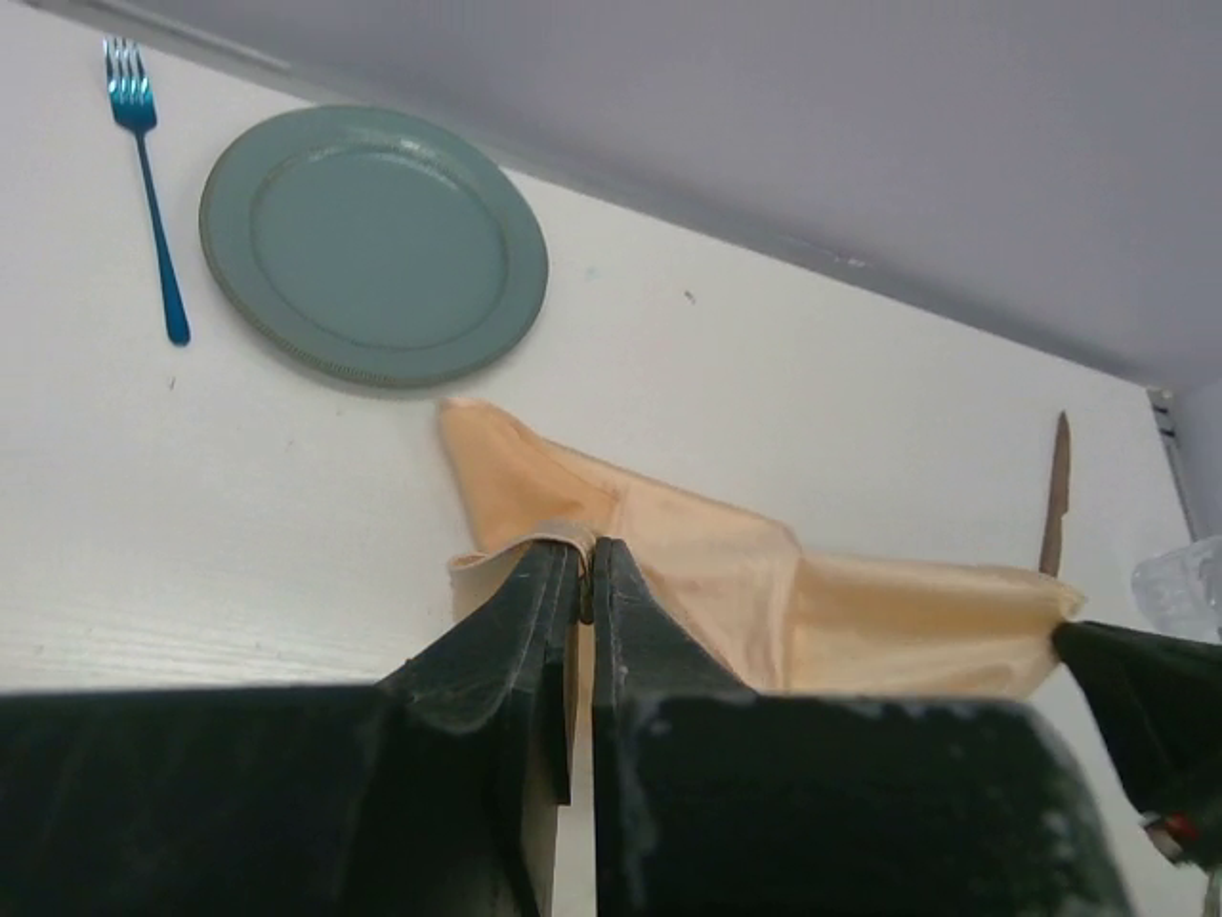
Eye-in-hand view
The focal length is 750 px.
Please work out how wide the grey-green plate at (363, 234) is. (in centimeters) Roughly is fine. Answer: About 22cm.
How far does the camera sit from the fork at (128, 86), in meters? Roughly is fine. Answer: Maybe 0.47m.
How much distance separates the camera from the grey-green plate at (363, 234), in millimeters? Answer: Its depth is about 498mm.
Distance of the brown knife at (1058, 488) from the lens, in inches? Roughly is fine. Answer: Looks like 27in.
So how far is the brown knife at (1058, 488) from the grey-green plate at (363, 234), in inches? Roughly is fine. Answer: Roughly 25in in a straight line.
